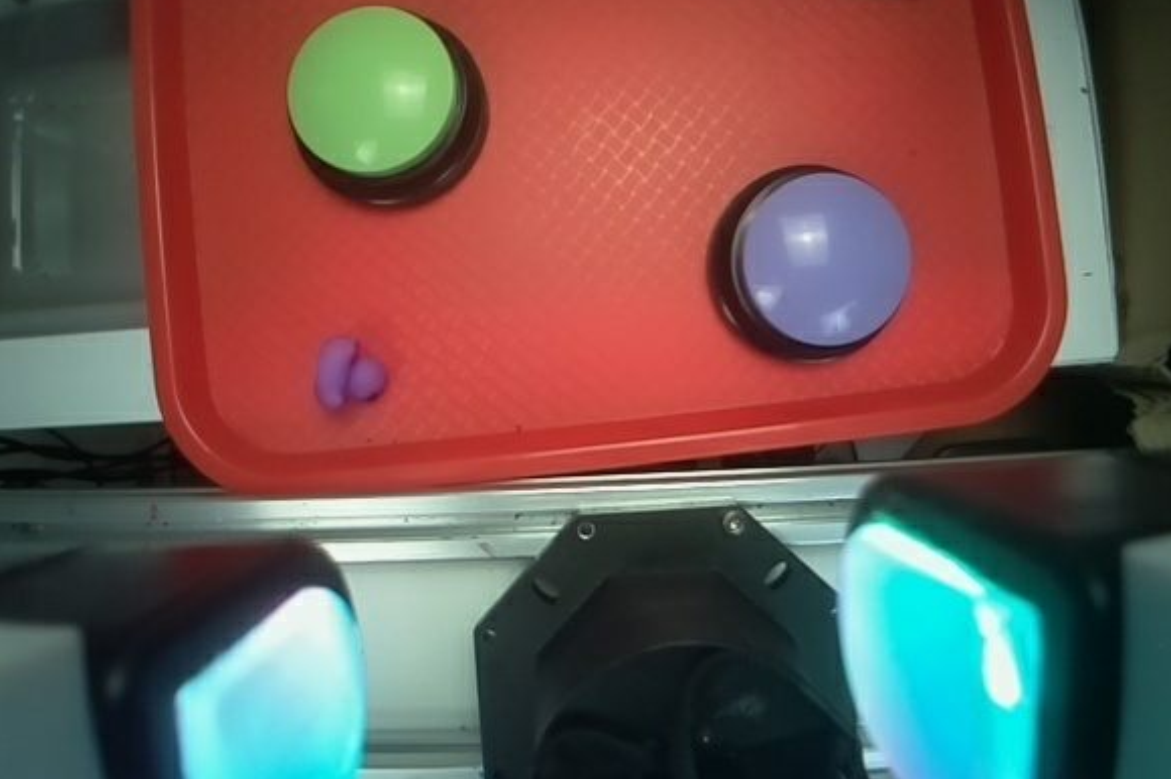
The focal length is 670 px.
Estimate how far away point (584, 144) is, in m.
0.296
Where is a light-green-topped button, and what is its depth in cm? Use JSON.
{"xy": [380, 95], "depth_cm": 26.4}
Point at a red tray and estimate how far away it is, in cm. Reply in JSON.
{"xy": [582, 432], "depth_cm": 28.8}
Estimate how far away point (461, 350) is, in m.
0.293
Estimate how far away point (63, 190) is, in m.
0.288
